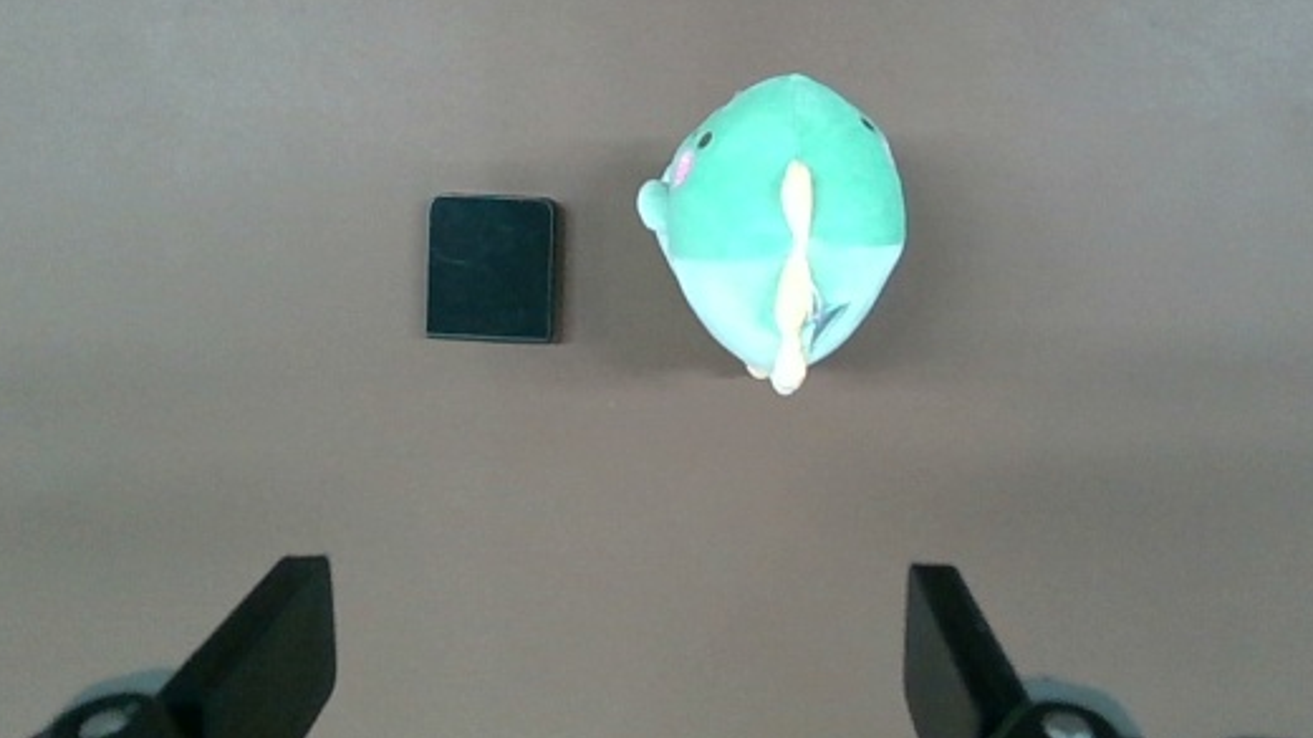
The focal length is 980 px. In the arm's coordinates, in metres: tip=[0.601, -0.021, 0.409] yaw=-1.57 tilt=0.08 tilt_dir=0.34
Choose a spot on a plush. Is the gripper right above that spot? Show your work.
Plush: at (773, 213)
Where the gripper would land: (687, 306)
Gap right in the image: about 0.040 m
Gap up in the image: about 0.058 m
Image right, in the arm's axes = (cos(yaw), sin(yaw)) = (cos(-1.57), sin(-1.57)) = (0.001, -1.000)
Image up, in the arm's axes = (-sin(yaw), cos(yaw)) = (1.000, 0.001)
Move = gap right * image right + gap up * image up = 0.040 * (0.001, -1.000) + 0.058 * (1.000, 0.001) = (0.058, -0.040) m
Goal = tip + move = (0.601, -0.021) + (0.058, -0.040) = (0.659, -0.061) m
Distance to move = sqrt(0.058^2 + (-0.040)^2) = 0.070 m
Lined up (within 0.02 m)? 0.070 >= 0.02, so no
